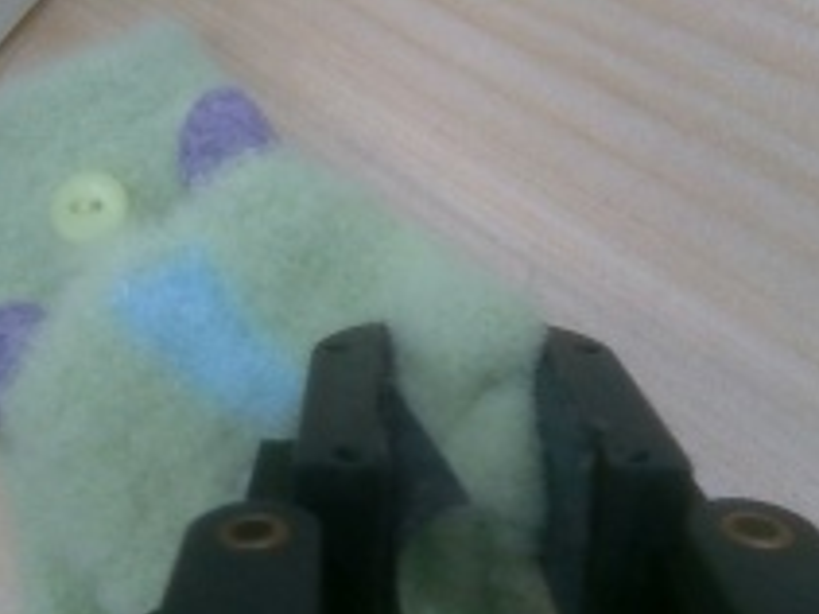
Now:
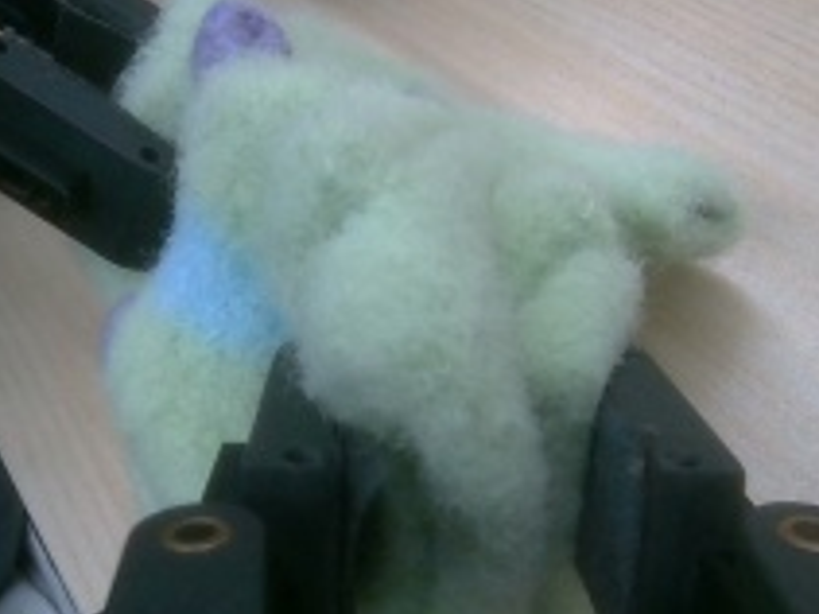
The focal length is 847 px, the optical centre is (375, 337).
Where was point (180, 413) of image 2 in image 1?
moved
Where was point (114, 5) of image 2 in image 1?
moved
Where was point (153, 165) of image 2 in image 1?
moved
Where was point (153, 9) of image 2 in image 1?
moved
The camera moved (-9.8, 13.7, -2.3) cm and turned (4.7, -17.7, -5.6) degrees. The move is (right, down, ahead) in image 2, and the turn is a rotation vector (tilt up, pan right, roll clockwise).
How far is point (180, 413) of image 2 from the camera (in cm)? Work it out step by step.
In image 1: it moved, so can't triangulate
Depth: about 9.4 cm
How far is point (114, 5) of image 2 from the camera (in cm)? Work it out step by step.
In image 1: it moved, so can't triangulate
Depth: about 14.0 cm
